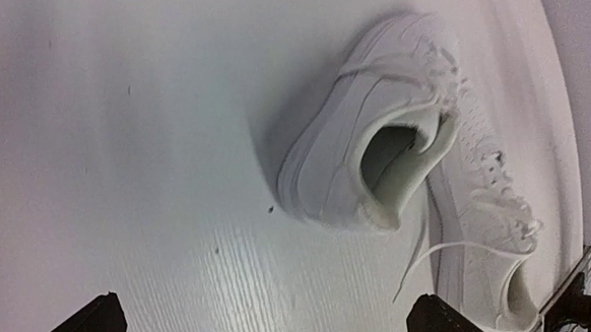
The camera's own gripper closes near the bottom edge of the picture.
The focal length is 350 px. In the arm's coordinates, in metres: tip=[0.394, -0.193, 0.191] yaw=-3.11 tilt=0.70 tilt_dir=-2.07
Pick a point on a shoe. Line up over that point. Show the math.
Shoe: at (384, 125)
Going straight down, the gripper lands at: (181, 238)
Gap right in the image ≈ 0.127 m
Gap up in the image ≈ 0.083 m
Image right, in the arm's axes = (cos(yaw), sin(yaw)) = (cos(-3.11), sin(-3.11)) = (-1.000, -0.032)
Image up, in the arm's axes = (-sin(yaw), cos(yaw)) = (0.032, -1.000)
Move = gap right × image right + gap up × image up = 0.127 × (-1.000, -0.032) + 0.083 × (0.032, -1.000) = (-0.124, -0.087) m
Goal = tip + move = (0.394, -0.193) + (-0.124, -0.087) = (0.270, -0.280) m
Length of the move = √((-0.124)² + (-0.087)²) = 0.151 m
Lined up already (within 0.02 m)? 0.151 ≥ 0.02, so no
